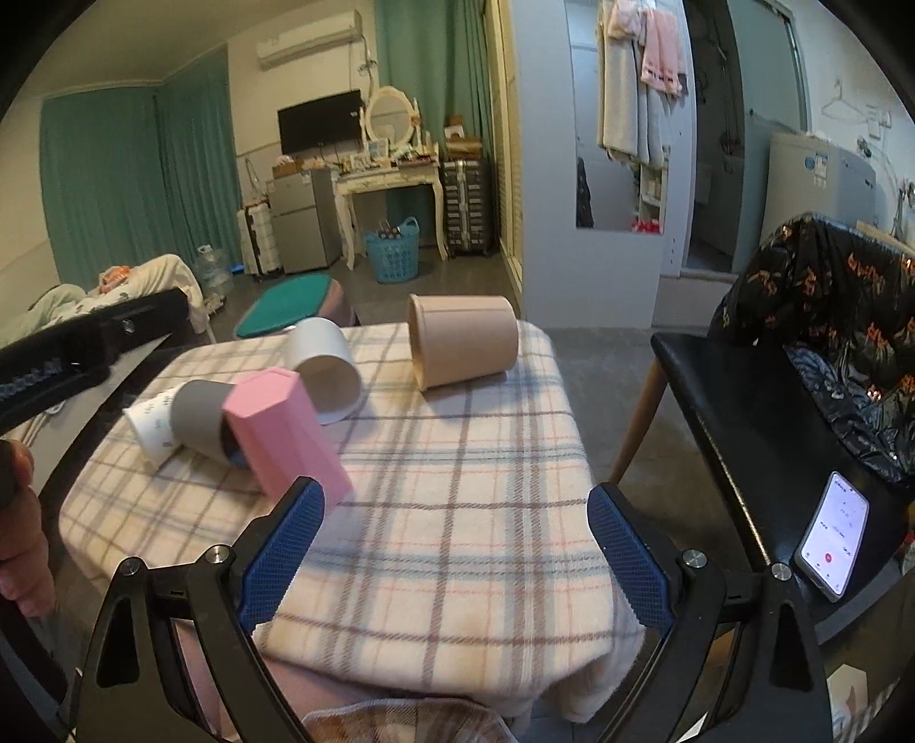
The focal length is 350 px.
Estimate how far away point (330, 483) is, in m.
0.221
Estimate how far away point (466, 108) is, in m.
2.030
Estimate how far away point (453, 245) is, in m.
2.346
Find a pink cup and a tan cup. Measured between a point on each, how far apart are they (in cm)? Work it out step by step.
Pink cup: at (271, 416), depth ≈ 17.7 cm
Tan cup: at (462, 339), depth ≈ 28.9 cm
Offset across the image ≈ 12.1 cm
Depth offset = 28.9 − 17.7 = 11.2 cm
Total distance = √(offset across the image² + depth offset²) = √(12.1² + 11.2²) = 16.5 cm
